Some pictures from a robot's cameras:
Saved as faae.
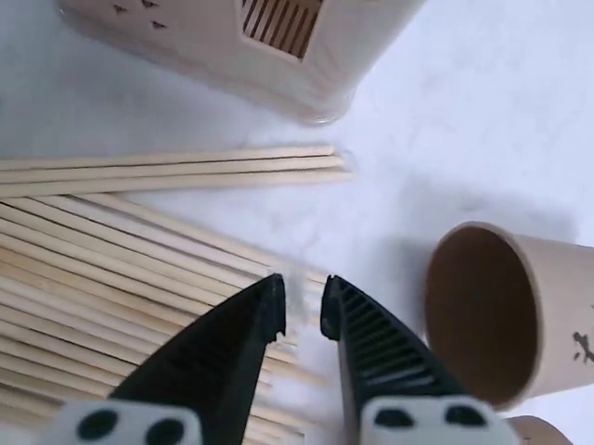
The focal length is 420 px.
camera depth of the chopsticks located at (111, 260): 0.190 m.
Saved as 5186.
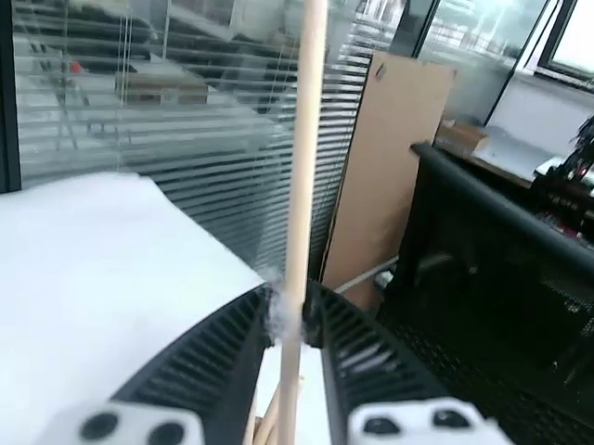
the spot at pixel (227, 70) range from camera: 0.760 m.
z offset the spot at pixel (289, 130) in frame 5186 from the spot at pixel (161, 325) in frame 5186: 0.523 m.
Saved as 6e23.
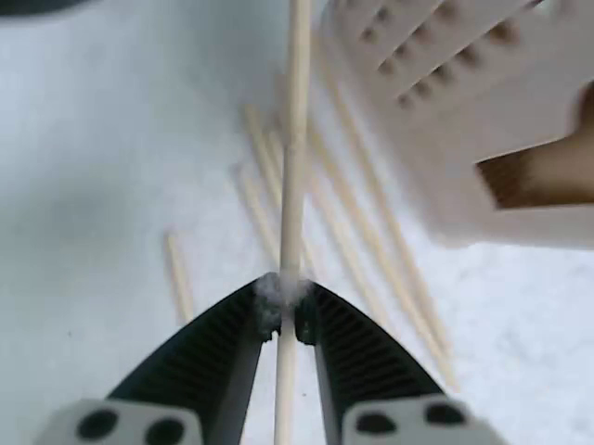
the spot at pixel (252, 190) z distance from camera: 0.229 m.
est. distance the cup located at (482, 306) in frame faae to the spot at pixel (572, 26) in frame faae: 0.160 m.
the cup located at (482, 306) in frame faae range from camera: 0.204 m.
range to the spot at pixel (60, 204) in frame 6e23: 0.211 m.
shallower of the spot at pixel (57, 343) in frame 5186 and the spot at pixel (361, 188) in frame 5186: The spot at pixel (57, 343) in frame 5186.
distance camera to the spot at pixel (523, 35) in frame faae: 0.221 m.
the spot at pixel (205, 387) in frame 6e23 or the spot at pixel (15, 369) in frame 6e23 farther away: The spot at pixel (15, 369) in frame 6e23.
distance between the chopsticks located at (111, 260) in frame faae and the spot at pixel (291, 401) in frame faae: 0.108 m.
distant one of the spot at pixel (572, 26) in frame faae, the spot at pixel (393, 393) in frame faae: The spot at pixel (572, 26) in frame faae.
